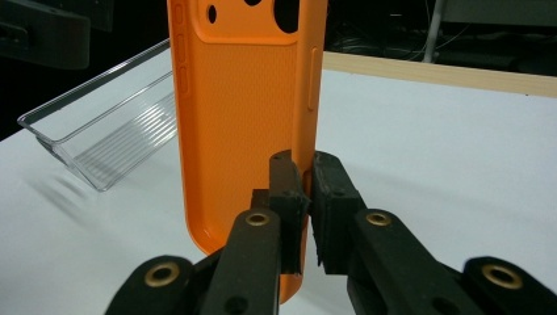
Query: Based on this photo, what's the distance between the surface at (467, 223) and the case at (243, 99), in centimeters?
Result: 20.9 cm
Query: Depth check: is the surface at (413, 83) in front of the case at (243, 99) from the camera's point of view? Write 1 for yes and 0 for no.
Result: 0
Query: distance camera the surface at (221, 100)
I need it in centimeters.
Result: 10.9 cm
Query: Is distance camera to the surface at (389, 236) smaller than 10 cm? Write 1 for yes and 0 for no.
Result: 1
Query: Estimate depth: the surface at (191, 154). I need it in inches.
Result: 5.1 in
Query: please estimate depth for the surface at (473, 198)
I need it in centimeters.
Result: 23.2 cm
